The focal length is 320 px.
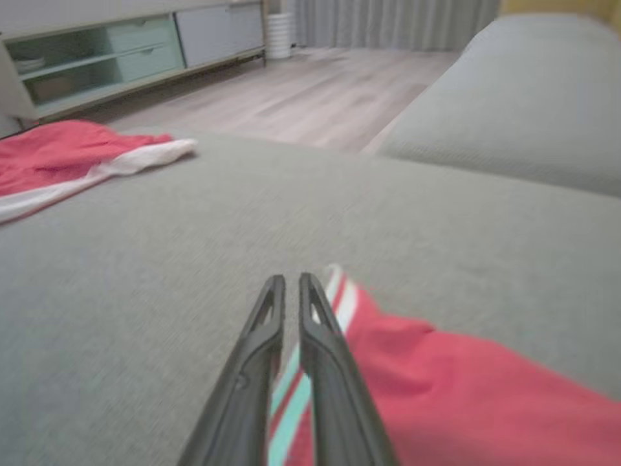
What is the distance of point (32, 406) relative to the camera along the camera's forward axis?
14.8 cm

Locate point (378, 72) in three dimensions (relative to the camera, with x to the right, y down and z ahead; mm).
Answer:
(494, -1165, 2454)

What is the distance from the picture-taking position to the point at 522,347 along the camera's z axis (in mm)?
156

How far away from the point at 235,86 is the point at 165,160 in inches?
89.91

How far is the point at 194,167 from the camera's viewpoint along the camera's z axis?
0.354 meters

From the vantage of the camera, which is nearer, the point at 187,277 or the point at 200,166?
the point at 187,277

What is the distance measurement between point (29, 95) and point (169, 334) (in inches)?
83.98

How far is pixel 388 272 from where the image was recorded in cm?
20.1

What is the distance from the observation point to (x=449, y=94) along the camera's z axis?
2.101ft

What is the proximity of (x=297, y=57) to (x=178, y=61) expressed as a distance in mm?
1454

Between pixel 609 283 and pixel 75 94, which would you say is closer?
pixel 609 283

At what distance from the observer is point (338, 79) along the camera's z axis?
2.362m

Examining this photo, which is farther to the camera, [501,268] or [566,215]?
[566,215]

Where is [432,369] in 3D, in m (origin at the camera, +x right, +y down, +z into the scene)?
(0.048, 0.054, 0.125)

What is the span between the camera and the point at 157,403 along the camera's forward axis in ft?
0.472

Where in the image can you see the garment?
[488,401]

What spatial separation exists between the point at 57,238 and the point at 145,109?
211.4cm

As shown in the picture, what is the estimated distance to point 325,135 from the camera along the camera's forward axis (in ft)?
4.905
